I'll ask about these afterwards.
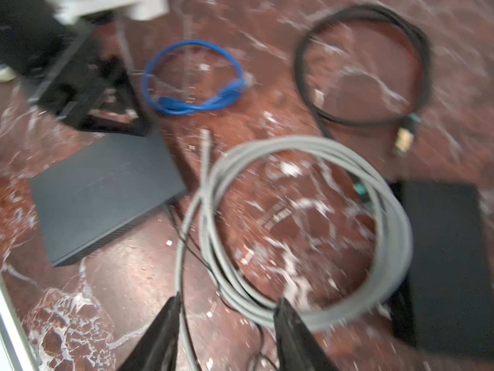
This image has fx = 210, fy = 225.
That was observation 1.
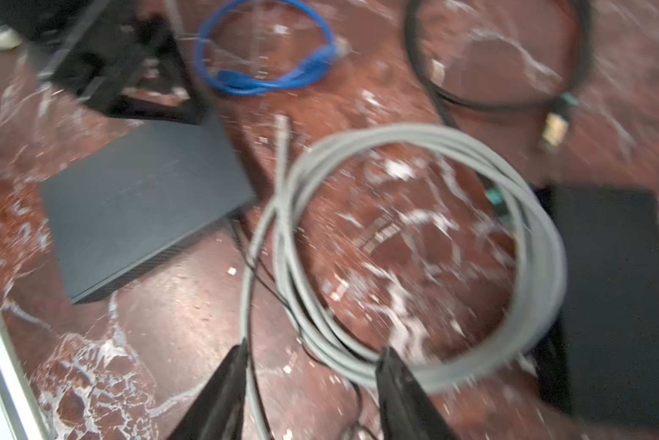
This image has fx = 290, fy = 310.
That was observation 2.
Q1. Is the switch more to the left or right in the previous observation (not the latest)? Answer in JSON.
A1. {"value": "right"}

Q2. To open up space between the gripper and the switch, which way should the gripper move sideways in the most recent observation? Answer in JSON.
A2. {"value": "left"}

